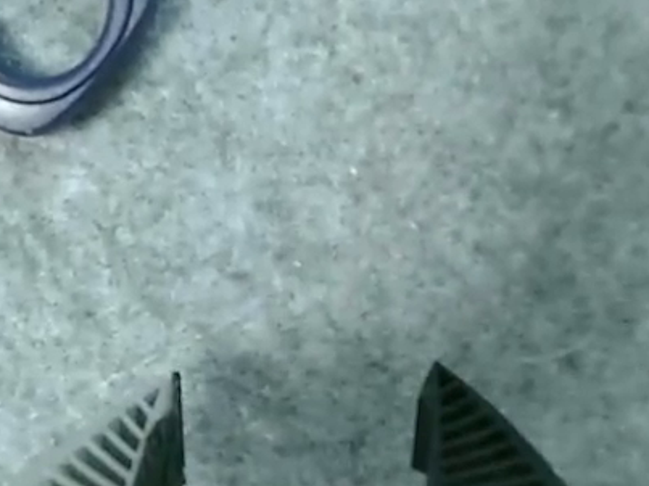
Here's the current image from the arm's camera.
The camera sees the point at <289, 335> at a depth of 12.4 centimetres.
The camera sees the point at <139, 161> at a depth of 11.7 centimetres.
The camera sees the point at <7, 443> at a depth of 12.5 centimetres.
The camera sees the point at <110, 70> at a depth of 10.9 centimetres.
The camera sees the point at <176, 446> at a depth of 11.0 centimetres.
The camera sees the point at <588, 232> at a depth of 12.3 centimetres.
